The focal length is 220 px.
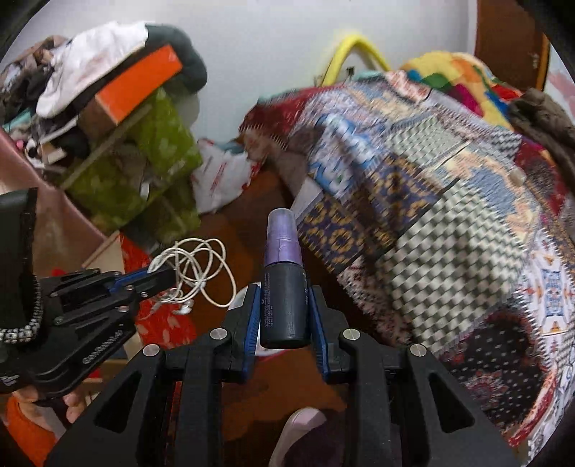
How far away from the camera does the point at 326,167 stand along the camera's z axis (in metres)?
0.357

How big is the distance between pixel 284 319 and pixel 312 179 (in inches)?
12.15

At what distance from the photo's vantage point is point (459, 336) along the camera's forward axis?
22.9 cm

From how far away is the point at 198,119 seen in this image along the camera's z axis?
937 millimetres

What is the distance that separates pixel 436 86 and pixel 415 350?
2.737 feet

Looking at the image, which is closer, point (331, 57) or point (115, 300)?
point (115, 300)

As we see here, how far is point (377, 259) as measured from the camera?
13.25 inches

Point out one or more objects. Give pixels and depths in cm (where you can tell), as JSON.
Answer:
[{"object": "purple cap", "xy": [282, 242], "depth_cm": 13.0}, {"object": "cable", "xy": [196, 269]}]

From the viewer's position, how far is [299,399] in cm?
54.5

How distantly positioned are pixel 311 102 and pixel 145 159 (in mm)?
497

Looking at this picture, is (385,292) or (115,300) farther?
(385,292)

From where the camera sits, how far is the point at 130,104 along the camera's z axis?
335 millimetres

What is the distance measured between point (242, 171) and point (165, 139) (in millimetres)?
440

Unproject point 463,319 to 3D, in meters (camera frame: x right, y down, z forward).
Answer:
(0.274, 0.123, 0.230)

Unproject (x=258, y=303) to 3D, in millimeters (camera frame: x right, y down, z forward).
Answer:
(-11, 33, 109)

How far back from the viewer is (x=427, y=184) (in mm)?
289

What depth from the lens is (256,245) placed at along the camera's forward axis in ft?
2.769

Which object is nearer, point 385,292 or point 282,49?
point 385,292
